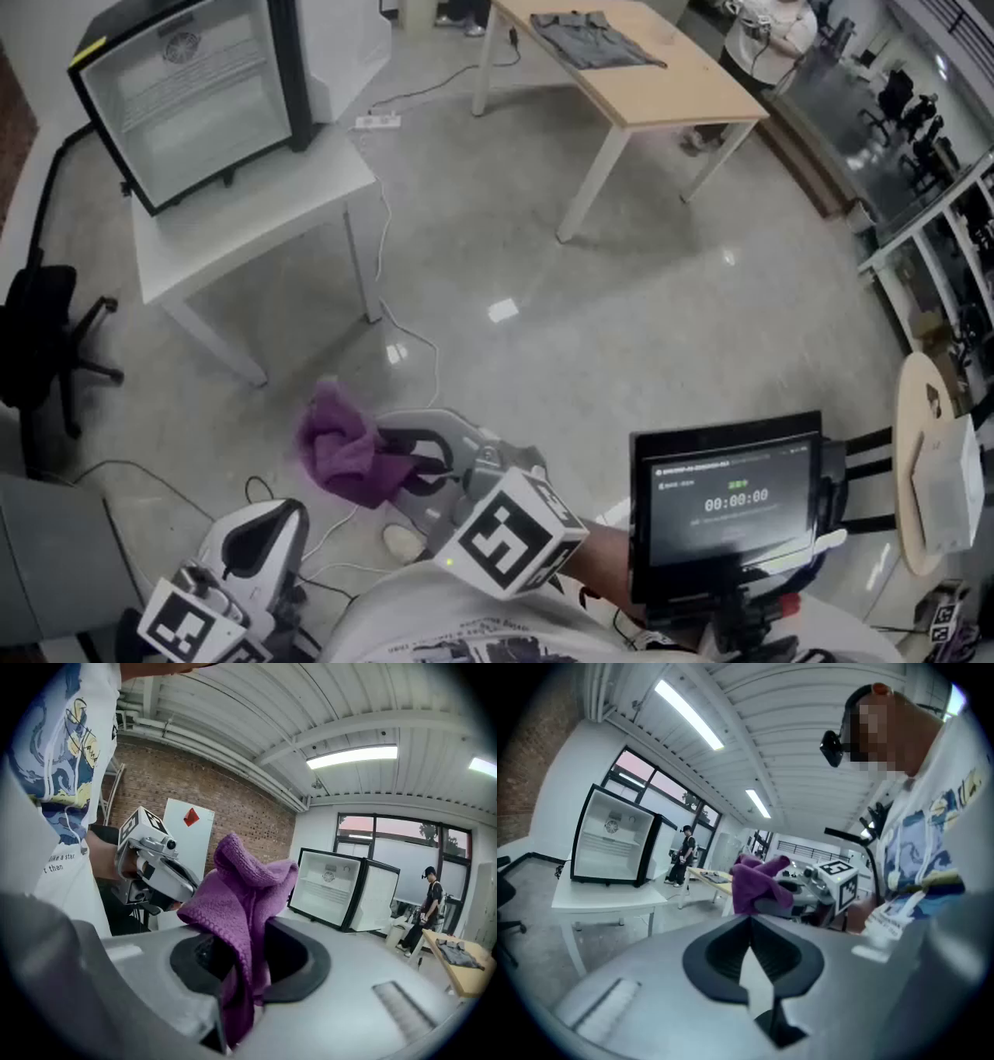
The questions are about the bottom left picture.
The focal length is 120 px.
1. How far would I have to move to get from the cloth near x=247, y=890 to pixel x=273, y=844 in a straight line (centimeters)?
It's about 261 cm.
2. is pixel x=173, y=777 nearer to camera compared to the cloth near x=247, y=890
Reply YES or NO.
NO
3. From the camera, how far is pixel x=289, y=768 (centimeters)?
Maybe 173 cm.
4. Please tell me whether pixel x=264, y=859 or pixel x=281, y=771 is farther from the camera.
The farther one is pixel x=264, y=859.
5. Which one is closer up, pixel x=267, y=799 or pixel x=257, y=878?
Pixel x=257, y=878 is nearer.
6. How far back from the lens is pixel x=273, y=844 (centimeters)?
Roughly 263 cm.
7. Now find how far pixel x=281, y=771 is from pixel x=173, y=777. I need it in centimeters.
That's roughly 180 cm.
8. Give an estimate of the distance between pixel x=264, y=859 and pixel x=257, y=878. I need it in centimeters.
Roughly 248 cm.
